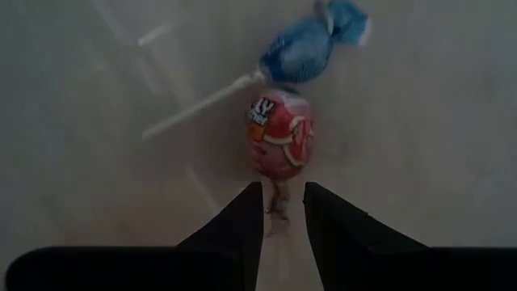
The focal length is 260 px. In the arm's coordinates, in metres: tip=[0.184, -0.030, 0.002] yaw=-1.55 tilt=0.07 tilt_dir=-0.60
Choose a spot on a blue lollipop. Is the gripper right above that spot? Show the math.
Blue lollipop: pixel (299, 49)
Spot straight below the gripper: (283, 183)
Offset right in the picture ≈ 0.003 m
Offset up in the picture ≈ 0.055 m
Picture right, in the arm's axes = (cos(yaw), sin(yaw)) = (cos(-1.55), sin(-1.55)) = (0.021, -1.000)
Picture up, in the arm's axes = (-sin(yaw), cos(yaw)) = (1.000, 0.021)
Move = offset right × picture right + offset up × picture up = 0.003 × (0.021, -1.000) + 0.055 × (1.000, 0.021) = (0.055, -0.002) m
Goal = tip + move = (0.184, -0.030) + (0.055, -0.002) = (0.239, -0.032) m
Distance to move = √(0.055² + (-0.002)²) = 0.055 m
Lined up (within 0.02 m)? 0.055 ≥ 0.02, so no
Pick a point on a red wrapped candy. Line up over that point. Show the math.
Red wrapped candy: pixel (278, 135)
Spot straight below the gripper: (283, 183)
Offset right in the picture ≈ -0.004 m
Offset up in the picture ≈ 0.027 m
Picture right, in the arm's axes = (cos(yaw), sin(yaw)) = (cos(-1.55), sin(-1.55)) = (0.021, -1.000)
Picture up, in the arm's axes = (-sin(yaw), cos(yaw)) = (1.000, 0.021)
Move = offset right × picture right + offset up × picture up = -0.004 × (0.021, -1.000) + 0.027 × (1.000, 0.021) = (0.027, 0.005) m
Goal = tip + move = (0.184, -0.030) + (0.027, 0.005) = (0.211, -0.025) m
Distance to move = √(0.027² + 0.005²) = 0.027 m
Already lined up (within 0.02 m)? 0.027 ≥ 0.02, so no
